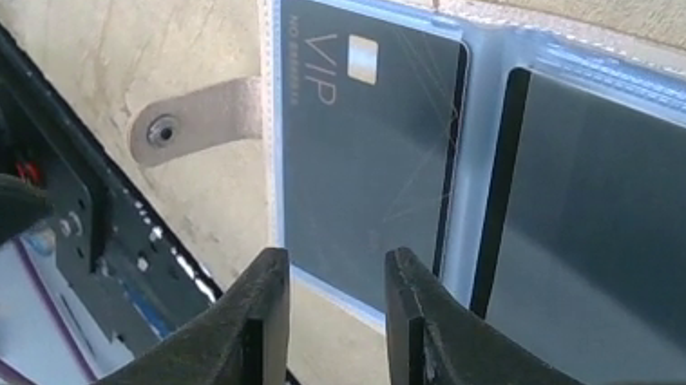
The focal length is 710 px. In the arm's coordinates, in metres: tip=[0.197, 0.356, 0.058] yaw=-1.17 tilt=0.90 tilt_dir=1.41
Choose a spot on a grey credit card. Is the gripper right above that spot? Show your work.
Grey credit card: at (371, 85)
Where the gripper would land: (448, 203)
Error right in the picture ≈ -0.023 m
Error up in the picture ≈ 0.024 m
Picture right, in the arm's axes = (cos(yaw), sin(yaw)) = (cos(-1.17), sin(-1.17)) = (0.390, -0.921)
Picture up, in the arm's axes = (-sin(yaw), cos(yaw)) = (0.921, 0.390)
Move = error right × picture right + error up × picture up = -0.023 × (0.390, -0.921) + 0.024 × (0.921, 0.390) = (0.013, 0.031) m
Goal = tip + move = (0.197, 0.356) + (0.013, 0.031) = (0.210, 0.387) m
Distance to move = √(0.013² + 0.031²) = 0.034 m
Lined up (within 0.02 m)? 0.034 ≥ 0.02, so no
